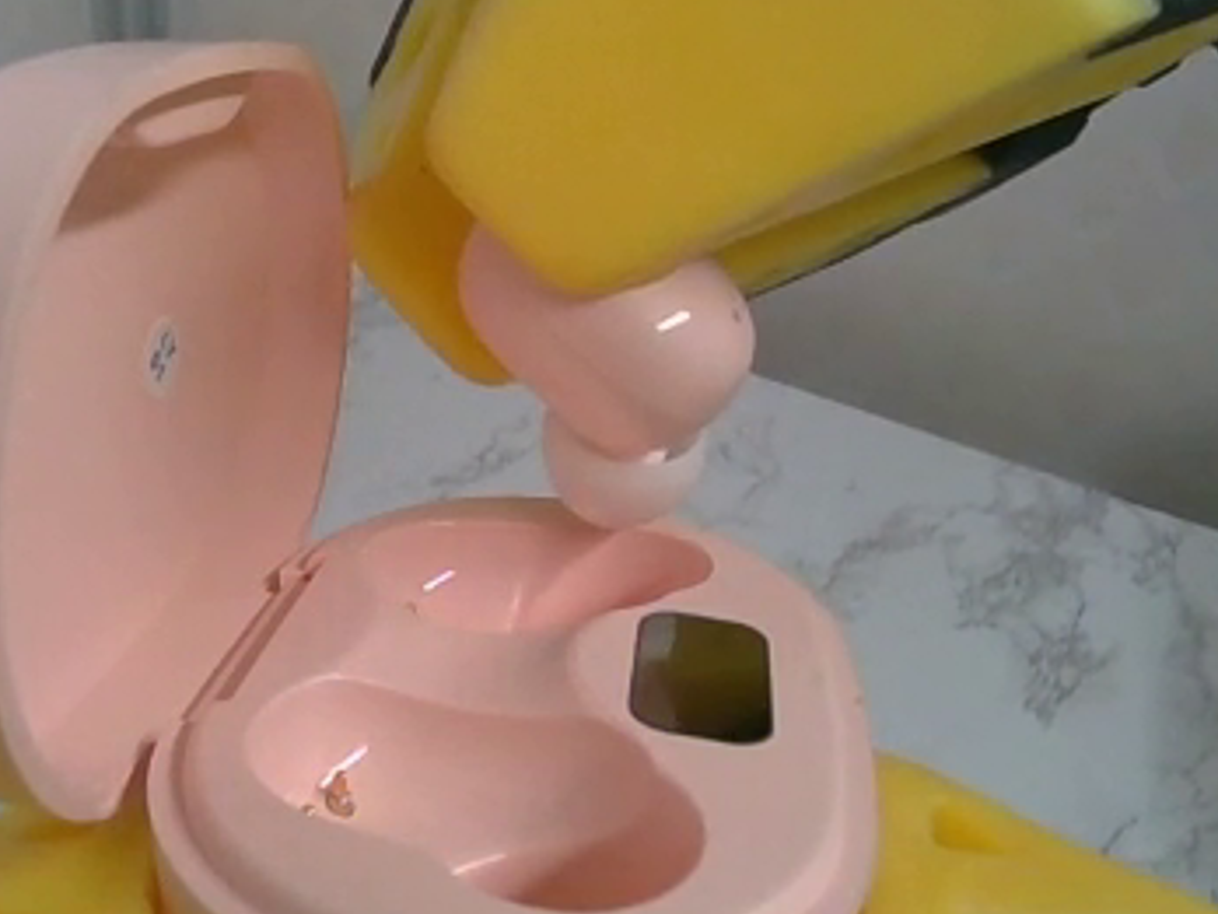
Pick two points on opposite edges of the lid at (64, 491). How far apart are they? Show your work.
Actual size: about 3.9 cm
Opposite edges: (2, 796), (156, 48)
Size in the image = sqrt((156 - 2)^2 + (796 - 48)^2) = 764 px
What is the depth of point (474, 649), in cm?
8.7
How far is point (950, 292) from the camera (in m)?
0.742
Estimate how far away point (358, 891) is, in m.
0.064
